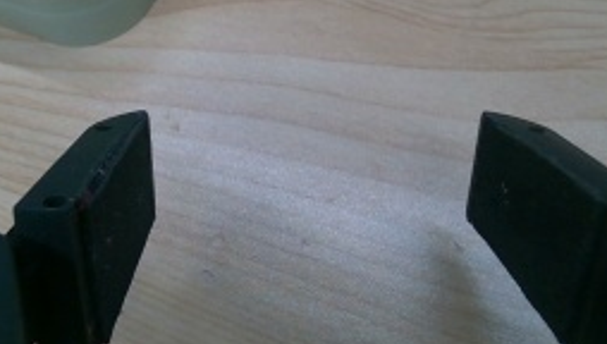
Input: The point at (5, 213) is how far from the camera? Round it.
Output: 5in
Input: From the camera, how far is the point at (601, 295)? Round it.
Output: 3in
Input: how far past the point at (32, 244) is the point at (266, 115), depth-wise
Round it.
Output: 3in
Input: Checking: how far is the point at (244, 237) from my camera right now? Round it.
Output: 5in
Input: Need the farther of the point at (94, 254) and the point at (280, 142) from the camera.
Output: the point at (280, 142)
